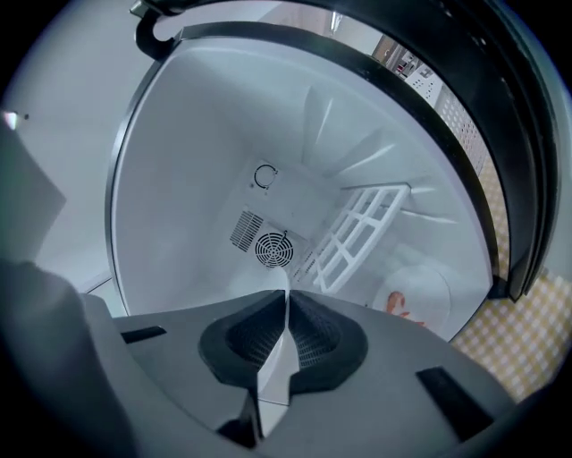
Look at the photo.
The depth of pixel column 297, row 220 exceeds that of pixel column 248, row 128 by 0.11 m.
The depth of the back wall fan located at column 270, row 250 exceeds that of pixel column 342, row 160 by 0.16 m.
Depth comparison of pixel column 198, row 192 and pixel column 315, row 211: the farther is pixel column 315, row 211.
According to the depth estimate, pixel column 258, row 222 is 0.28 m from the camera.
